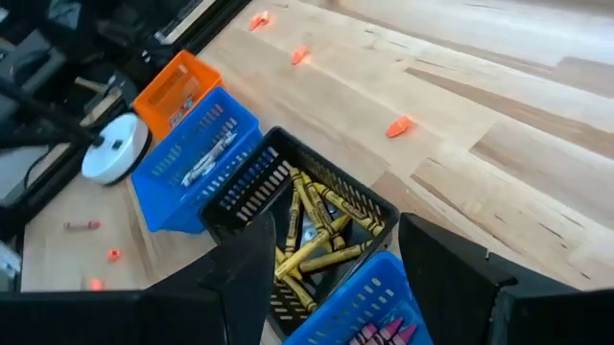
To grasp the black basket located at (254, 192), the jaws have to slide left.
To line the gripper up with the blue basket located at (171, 215), it needs to move fifteen centimetres to the left.
Measured from the camera, the black basket located at (254, 192) is thirty-one centimetres away.
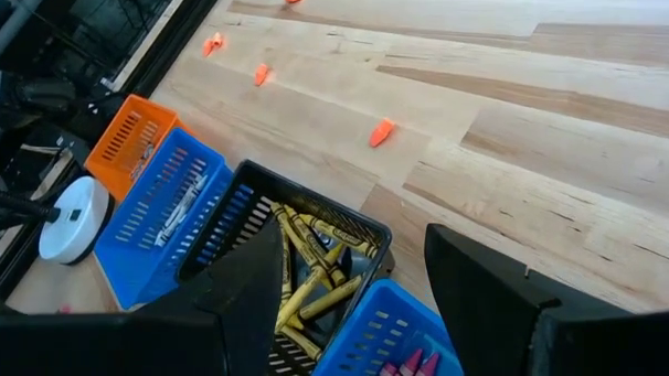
To grasp the blue basket located at (138, 264), the jaws have to slide left.
To line the gripper up with the black basket located at (258, 188), it needs to move seven centimetres to the left.
Measured from the camera, the blue basket located at (138, 264) is thirty-six centimetres away.
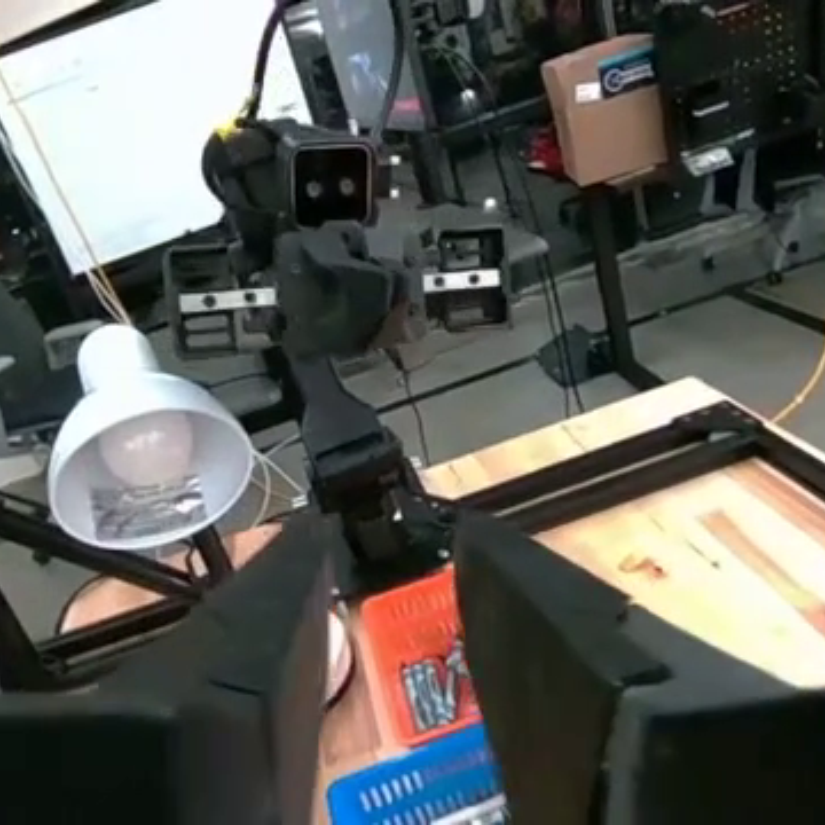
To grasp the blue basket located at (438, 780), the jaws have to slide right.
To line the gripper up with the white lamp located at (152, 448), it needs to move thirteen centimetres to the left.
Measured from the camera, the blue basket located at (438, 780) is forty-five centimetres away.
